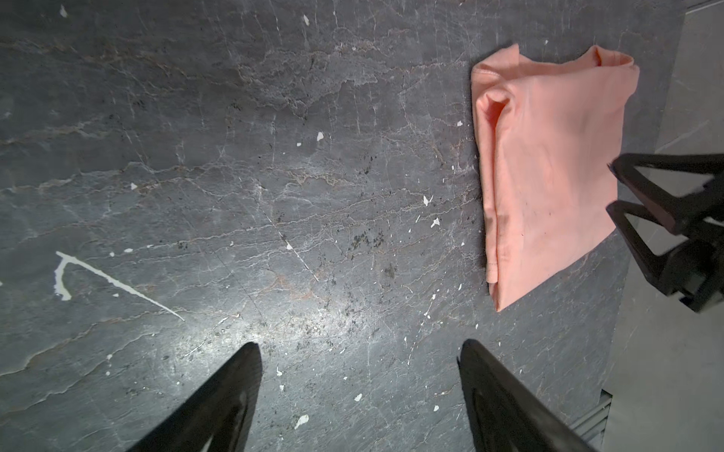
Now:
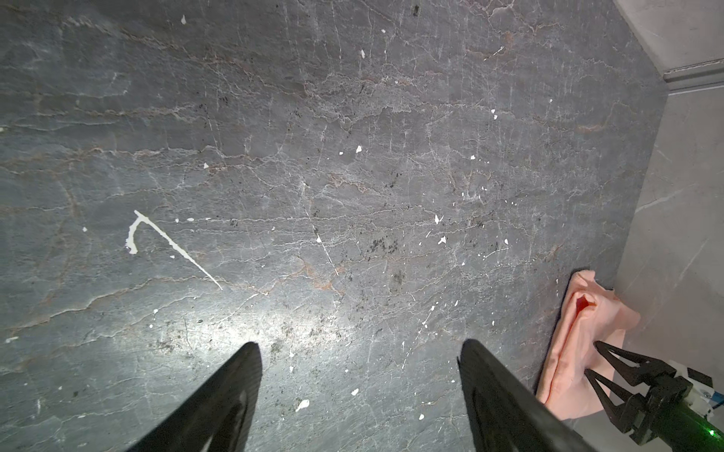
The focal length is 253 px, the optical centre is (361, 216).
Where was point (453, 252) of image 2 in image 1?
[449, 233]
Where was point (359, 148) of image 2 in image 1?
[320, 135]
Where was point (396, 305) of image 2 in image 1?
[392, 301]
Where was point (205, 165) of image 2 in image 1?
[132, 185]
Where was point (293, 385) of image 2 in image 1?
[287, 403]
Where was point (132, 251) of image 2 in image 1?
[65, 297]
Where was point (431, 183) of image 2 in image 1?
[413, 161]
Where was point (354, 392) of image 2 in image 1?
[358, 398]
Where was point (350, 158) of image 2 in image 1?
[311, 147]
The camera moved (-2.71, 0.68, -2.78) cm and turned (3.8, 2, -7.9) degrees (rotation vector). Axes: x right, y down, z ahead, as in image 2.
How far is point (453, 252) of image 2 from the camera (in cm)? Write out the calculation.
Match in image 1: (449, 233)
Lens distortion: small
With the camera's turn undone = (449, 233) rotated by (-3.8, -2, 7.9) degrees = (436, 261)
Disparity in x = 436 - 453 = -17 px
Pixels from centre = 436 - 361 = 75 px
Depth = (focal length × move right - pixels from centre × move ahead) / disparity = (253 × (-2.71) - 75 × (-2.78)) / (-17) = (-685.63 - (-208.5)) / (-17) = -477.13 / (-17) = 28.1 cm
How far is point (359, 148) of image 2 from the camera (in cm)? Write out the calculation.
Match in image 1: (320, 135)
Lens distortion: small
With the camera's turn undone = (320, 135) rotated by (-3.8, -2, 7.9) degrees = (322, 147)
Disparity in x = 322 - 359 = -37 px
Pixels from centre = 322 - 361 = -39 px
Depth = (focal length × move right - pixels from centre × move ahead) / disparity = (253 × (-2.71) - (-39) × (-2.78)) / (-37) = (-685.63 - 108.42) / (-37) = -794.05 / (-37) = 21.5 cm
